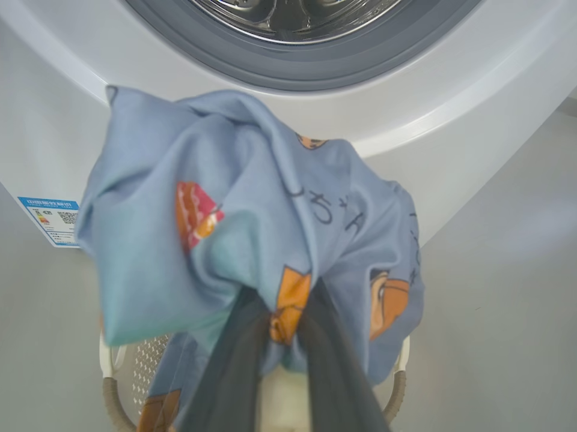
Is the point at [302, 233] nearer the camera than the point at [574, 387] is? Yes
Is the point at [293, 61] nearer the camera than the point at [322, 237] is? No
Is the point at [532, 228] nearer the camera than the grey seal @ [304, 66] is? No
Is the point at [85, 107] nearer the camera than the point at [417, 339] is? Yes
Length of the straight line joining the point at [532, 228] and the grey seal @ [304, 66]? The straight-line distance between the point at [532, 228] and the grey seal @ [304, 66] is 72.0 centimetres.
